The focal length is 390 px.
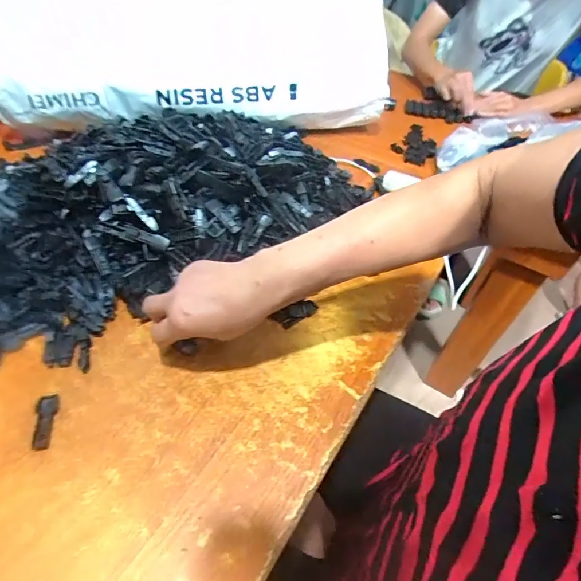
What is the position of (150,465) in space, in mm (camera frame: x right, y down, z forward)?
(-125, 155, 347)

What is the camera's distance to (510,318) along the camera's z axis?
844 mm

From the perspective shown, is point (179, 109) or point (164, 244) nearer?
point (164, 244)

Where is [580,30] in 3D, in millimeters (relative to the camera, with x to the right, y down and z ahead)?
(714, -643, 966)

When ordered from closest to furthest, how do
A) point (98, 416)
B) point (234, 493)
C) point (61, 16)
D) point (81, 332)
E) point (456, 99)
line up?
point (234, 493) → point (98, 416) → point (81, 332) → point (61, 16) → point (456, 99)

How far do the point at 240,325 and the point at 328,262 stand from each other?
9.7cm

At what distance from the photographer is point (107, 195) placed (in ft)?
1.442

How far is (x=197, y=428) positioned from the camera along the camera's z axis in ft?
1.219

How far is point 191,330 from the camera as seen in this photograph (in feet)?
1.134

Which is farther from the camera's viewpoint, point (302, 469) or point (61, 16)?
point (61, 16)

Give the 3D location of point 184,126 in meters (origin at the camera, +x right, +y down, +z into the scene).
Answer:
(-0.146, -0.227, 0.519)

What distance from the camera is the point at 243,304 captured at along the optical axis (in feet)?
1.120

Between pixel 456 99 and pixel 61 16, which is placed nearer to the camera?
pixel 61 16

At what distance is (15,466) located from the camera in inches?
13.29

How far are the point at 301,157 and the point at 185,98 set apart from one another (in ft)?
0.837

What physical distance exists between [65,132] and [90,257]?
396 mm

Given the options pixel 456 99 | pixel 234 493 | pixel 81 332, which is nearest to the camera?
pixel 234 493

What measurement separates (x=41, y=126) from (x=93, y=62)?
0.562ft

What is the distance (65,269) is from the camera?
0.432 m

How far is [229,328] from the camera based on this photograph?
1.142 ft

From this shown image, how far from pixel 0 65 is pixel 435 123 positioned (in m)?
0.943

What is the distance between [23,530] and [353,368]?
1.058 feet

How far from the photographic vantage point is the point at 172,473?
0.344m
